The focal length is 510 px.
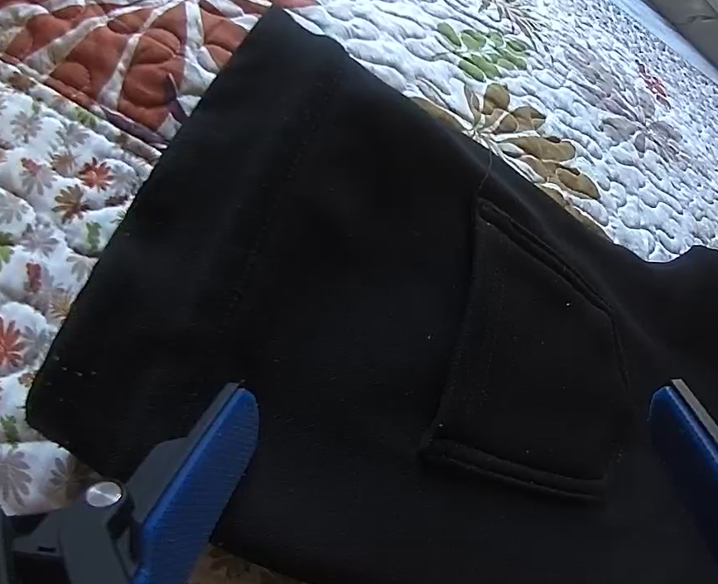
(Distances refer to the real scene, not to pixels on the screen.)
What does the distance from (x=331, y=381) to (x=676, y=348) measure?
21.1cm

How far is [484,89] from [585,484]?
238 mm

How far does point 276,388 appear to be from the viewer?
0.426 feet

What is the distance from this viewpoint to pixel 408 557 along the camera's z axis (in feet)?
0.404

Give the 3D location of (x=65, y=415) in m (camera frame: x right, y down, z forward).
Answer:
(-0.070, 0.030, 0.103)

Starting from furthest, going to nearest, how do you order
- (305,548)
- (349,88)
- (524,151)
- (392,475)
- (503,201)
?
(524,151), (503,201), (349,88), (392,475), (305,548)

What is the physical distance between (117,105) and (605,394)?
0.227 meters

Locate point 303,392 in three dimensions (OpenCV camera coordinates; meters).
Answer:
(-0.015, 0.027, 0.133)

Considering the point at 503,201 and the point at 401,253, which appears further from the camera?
the point at 503,201

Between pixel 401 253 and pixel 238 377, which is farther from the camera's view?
pixel 401 253

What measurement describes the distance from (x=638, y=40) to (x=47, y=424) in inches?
30.07

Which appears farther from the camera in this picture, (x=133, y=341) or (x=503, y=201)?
(x=503, y=201)

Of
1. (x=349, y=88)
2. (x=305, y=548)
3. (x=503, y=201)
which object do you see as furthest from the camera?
(x=503, y=201)

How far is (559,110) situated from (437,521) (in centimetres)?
30.1

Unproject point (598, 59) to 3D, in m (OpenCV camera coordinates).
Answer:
(0.223, -0.222, 0.409)

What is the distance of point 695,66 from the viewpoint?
66.4 centimetres

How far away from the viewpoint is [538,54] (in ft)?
1.165

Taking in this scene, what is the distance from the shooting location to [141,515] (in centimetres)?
7.3

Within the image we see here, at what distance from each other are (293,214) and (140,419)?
0.070 m

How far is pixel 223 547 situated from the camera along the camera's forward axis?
0.105 m

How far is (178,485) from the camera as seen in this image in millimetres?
81

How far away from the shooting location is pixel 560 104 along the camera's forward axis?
332 mm

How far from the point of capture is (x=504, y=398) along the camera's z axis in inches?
6.25
